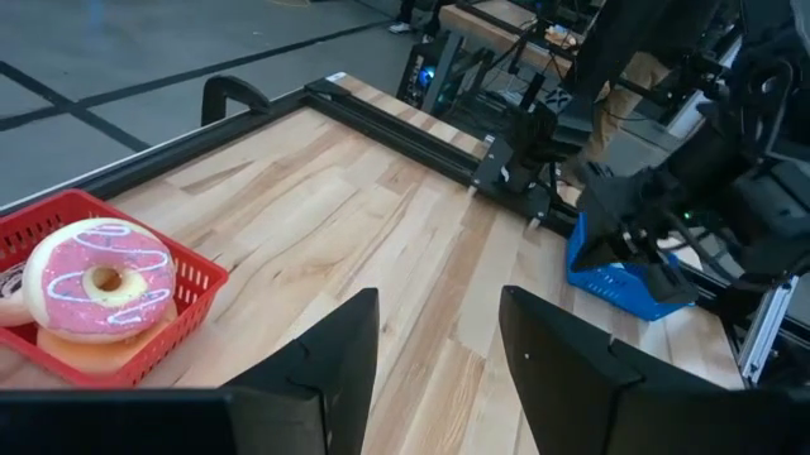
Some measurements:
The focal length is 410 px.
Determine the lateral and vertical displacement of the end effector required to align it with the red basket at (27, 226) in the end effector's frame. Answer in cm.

Left 29 centimetres / down 4 centimetres

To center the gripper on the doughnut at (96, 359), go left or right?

Left

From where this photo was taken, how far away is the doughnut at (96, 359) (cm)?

26 centimetres

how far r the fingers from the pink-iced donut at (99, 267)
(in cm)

26 centimetres

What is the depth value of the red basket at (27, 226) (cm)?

30 centimetres

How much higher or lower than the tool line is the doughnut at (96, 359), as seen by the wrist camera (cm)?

Down 11 centimetres

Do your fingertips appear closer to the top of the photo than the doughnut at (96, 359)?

Yes

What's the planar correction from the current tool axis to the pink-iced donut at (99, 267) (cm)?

Left 21 centimetres / down 6 centimetres

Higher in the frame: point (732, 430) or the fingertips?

The fingertips

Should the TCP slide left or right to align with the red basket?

Left

